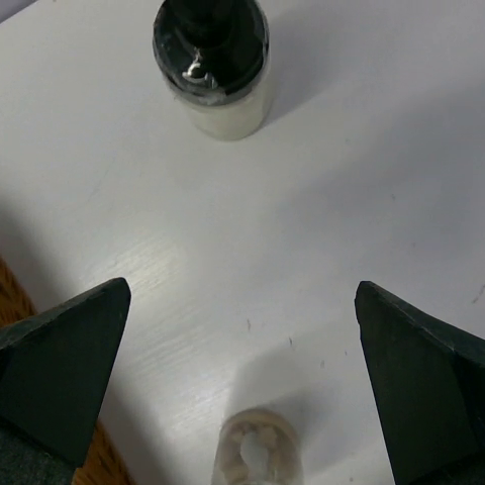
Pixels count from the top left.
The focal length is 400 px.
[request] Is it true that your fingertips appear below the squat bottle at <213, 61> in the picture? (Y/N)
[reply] Y
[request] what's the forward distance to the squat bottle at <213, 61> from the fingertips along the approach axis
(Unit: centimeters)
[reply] 10.2 centimeters
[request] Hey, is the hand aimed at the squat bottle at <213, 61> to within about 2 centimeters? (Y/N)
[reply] N
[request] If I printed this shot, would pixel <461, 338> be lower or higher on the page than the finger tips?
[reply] lower
